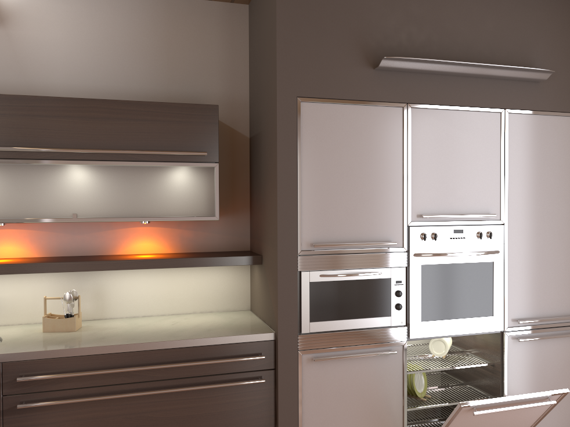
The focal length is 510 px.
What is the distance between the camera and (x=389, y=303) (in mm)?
2639

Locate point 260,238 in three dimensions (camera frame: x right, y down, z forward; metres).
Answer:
(-0.13, 0.14, 2.78)

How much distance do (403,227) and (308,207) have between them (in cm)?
53

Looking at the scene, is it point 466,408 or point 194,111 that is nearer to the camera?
point 466,408

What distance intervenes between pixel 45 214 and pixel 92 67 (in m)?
0.87

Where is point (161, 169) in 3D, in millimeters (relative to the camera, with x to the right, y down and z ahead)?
(-623, -223, 2589)

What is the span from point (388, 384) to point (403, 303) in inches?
16.8

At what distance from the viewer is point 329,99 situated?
2.53 meters

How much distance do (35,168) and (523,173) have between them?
2.55 metres

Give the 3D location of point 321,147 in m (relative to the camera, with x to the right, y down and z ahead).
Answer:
(0.18, -0.33, 2.53)

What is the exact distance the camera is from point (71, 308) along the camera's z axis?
2.56 m

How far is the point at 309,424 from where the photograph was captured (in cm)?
253

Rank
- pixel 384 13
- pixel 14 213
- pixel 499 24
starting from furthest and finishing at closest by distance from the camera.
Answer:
pixel 499 24
pixel 384 13
pixel 14 213

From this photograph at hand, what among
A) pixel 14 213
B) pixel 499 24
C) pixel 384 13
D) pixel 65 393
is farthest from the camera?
pixel 499 24

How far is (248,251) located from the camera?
2.98m

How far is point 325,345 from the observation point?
2545 millimetres

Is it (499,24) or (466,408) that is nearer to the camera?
(466,408)

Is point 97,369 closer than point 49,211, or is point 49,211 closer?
point 97,369

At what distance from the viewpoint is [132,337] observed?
2.42 m

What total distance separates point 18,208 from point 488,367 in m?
2.64

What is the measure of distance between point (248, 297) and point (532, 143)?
184 cm

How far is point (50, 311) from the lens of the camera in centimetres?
274

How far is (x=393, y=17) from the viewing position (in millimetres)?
2619
